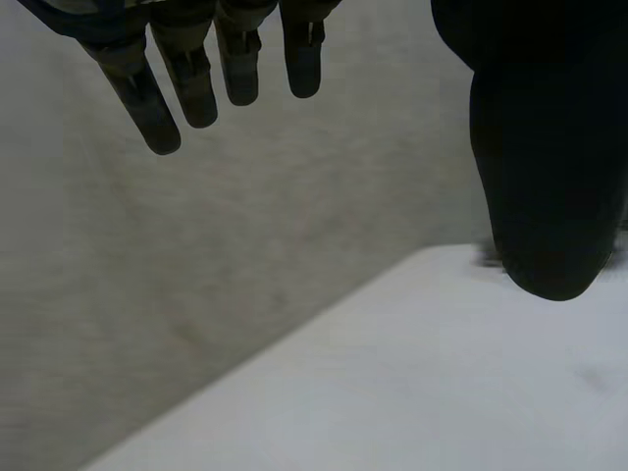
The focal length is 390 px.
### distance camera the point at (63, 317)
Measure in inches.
21.5

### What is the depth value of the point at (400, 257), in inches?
37.6

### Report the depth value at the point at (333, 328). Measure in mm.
707

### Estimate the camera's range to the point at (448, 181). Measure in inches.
43.1

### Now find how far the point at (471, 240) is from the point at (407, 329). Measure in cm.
64.3

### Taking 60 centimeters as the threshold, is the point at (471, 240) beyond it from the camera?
Yes.

